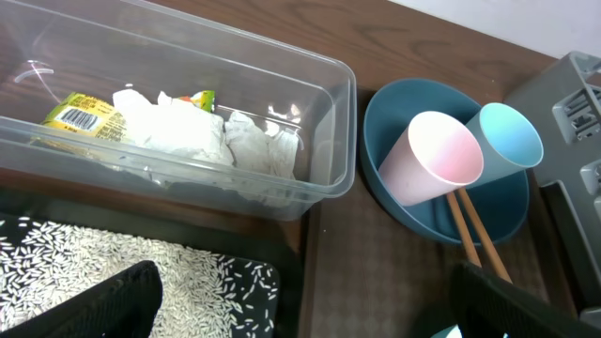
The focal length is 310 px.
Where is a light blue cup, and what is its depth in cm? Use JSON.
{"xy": [505, 134], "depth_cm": 33.4}
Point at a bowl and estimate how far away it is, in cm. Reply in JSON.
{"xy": [409, 97], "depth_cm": 37.7}
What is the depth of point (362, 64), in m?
0.430
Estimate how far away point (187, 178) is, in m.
0.219
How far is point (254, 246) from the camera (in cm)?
25.1
